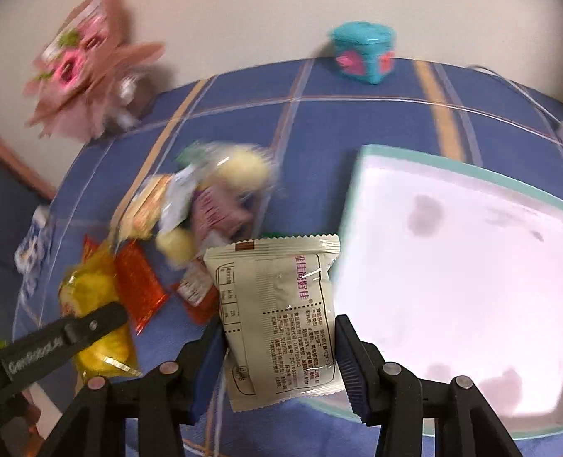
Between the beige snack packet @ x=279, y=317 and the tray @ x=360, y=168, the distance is 7 inches.
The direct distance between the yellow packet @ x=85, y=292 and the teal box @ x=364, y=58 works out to 16 inches.
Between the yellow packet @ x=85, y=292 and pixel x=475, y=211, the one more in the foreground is the yellow packet @ x=85, y=292.
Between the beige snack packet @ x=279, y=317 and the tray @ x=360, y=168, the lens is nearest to the beige snack packet.
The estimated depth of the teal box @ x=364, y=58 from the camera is 11 inches.
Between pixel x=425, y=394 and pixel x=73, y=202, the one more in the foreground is pixel x=425, y=394.
